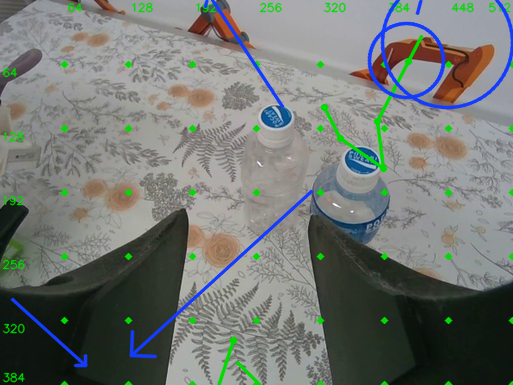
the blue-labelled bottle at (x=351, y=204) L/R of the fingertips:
right
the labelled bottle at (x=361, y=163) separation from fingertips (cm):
13
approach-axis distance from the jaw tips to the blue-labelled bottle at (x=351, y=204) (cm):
7
